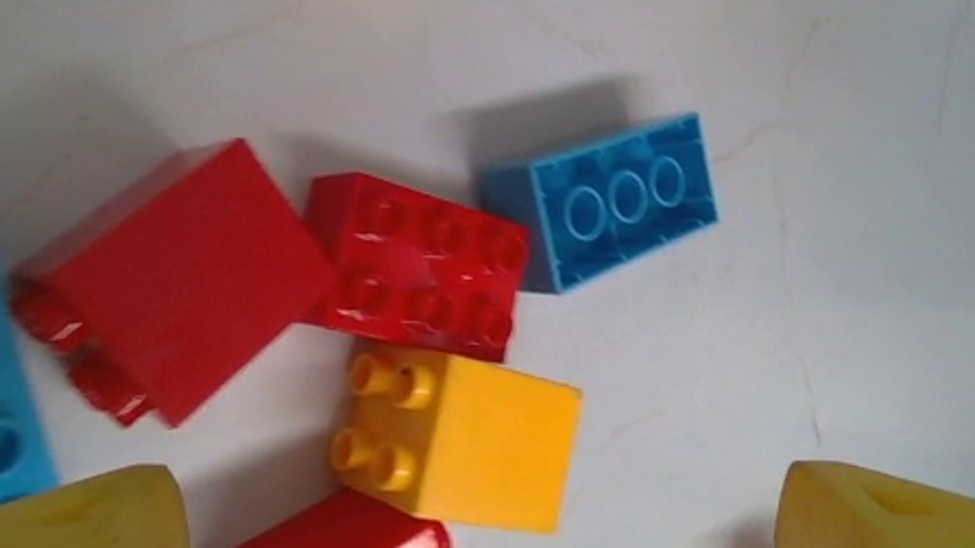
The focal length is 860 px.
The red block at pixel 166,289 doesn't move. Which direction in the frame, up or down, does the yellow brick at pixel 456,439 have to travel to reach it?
up
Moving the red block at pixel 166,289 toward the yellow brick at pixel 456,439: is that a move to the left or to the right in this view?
right
